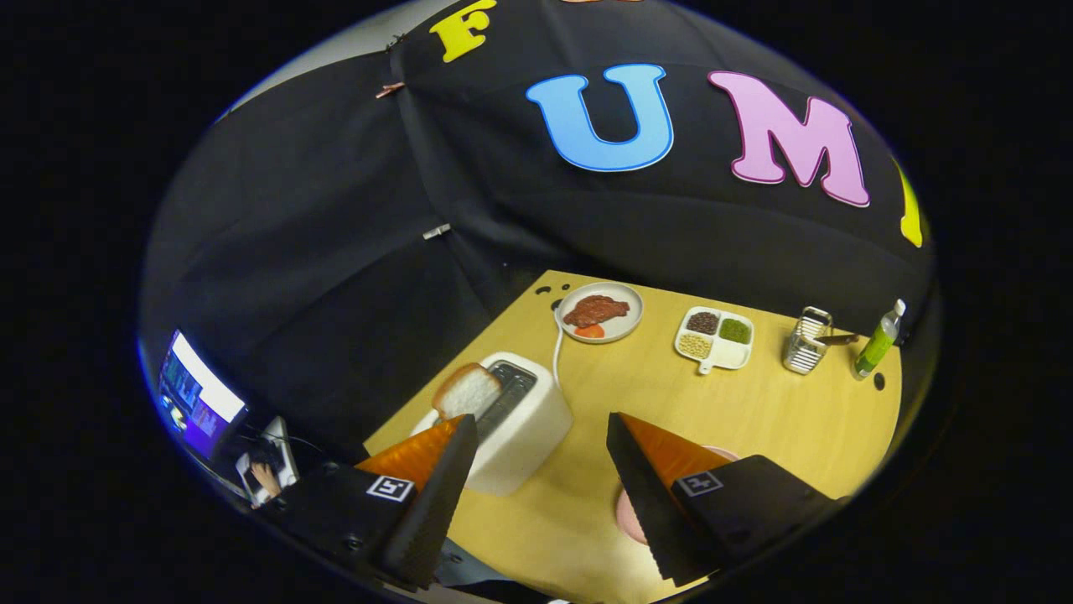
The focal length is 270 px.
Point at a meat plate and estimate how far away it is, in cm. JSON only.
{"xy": [620, 292], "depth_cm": 68.2}
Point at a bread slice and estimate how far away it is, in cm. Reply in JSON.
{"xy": [471, 388], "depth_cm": 30.7}
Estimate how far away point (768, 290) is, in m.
0.504
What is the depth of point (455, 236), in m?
0.929
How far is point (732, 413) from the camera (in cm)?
35.5
